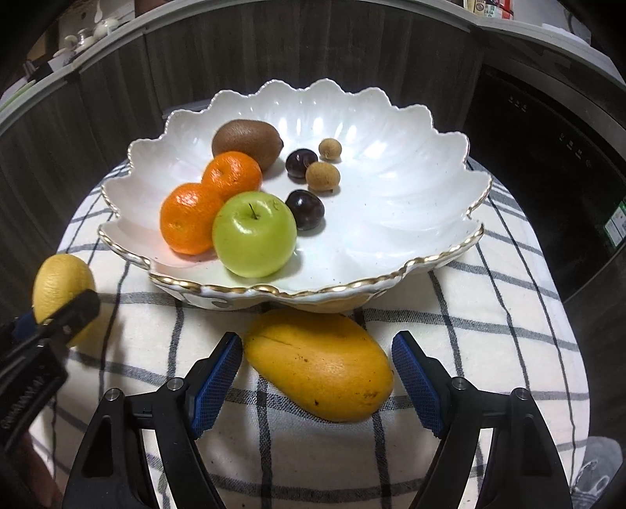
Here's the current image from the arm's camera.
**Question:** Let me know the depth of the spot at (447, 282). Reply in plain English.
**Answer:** The distance from the camera to the spot at (447, 282) comes out to 6.2 in.

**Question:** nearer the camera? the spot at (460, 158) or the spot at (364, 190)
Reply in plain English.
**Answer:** Of the spot at (460, 158) and the spot at (364, 190), the lower depth value goes to the spot at (460, 158).

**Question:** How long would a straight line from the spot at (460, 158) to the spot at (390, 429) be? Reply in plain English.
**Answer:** A string stretched from the spot at (460, 158) to the spot at (390, 429) would measure 7.5 in.

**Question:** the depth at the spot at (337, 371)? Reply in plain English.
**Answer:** The spot at (337, 371) is at a depth of 3.7 in.

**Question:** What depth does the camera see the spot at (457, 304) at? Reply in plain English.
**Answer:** From the viewpoint of this photo, the spot at (457, 304) is 5.8 in away.

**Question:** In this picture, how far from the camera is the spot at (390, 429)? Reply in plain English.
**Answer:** The z-distance from the camera to the spot at (390, 429) is 4.1 in.

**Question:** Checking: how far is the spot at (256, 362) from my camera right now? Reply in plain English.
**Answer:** The spot at (256, 362) lies at roughly 4.2 in from the camera.

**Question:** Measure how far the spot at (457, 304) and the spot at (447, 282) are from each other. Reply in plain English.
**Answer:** The vector from the spot at (457, 304) to the spot at (447, 282) has a length of 0.7 in.

